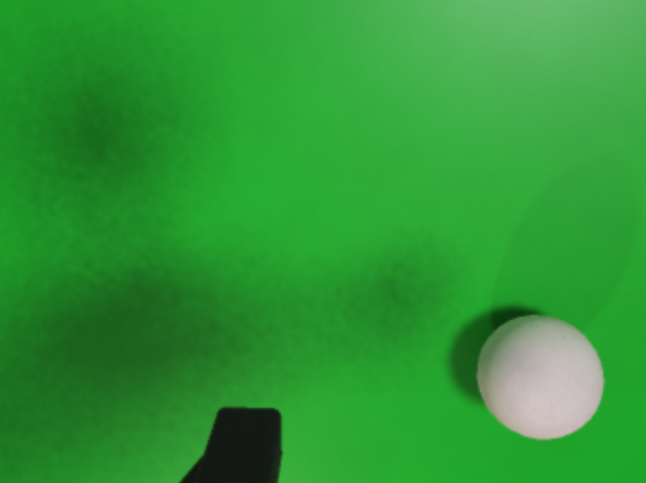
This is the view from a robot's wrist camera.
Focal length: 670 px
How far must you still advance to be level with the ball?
3.8 inches ahead.
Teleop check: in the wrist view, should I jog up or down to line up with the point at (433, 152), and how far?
Go 0.6 inches up.
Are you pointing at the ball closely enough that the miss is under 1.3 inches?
No.
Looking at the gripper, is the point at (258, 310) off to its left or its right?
Pretty sure it's left.
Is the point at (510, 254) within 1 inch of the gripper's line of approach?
No.
